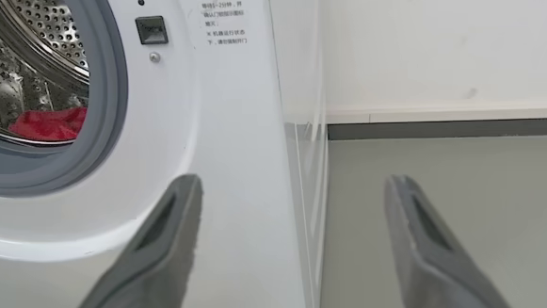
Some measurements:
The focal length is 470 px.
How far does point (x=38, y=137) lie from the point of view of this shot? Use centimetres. about 58.2 centimetres
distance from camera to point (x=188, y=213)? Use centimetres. about 9.7 centimetres
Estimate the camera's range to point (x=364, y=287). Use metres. about 0.716 metres
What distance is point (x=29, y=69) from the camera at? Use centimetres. about 80.2 centimetres
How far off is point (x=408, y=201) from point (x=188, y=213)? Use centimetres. about 4.7 centimetres
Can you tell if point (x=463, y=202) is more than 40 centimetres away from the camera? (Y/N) Y
